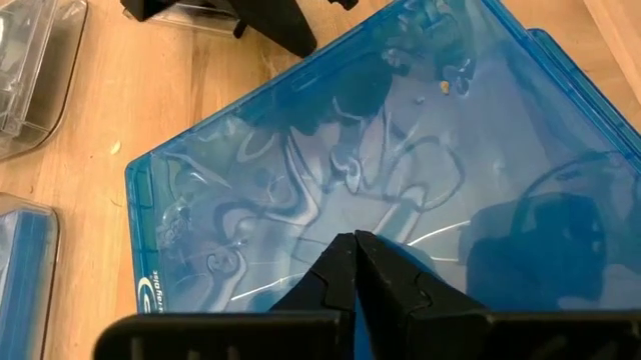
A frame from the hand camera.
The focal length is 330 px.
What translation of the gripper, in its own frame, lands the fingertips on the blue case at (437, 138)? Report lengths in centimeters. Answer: 3.5 cm to the right, 2.8 cm up and 3.1 cm forward
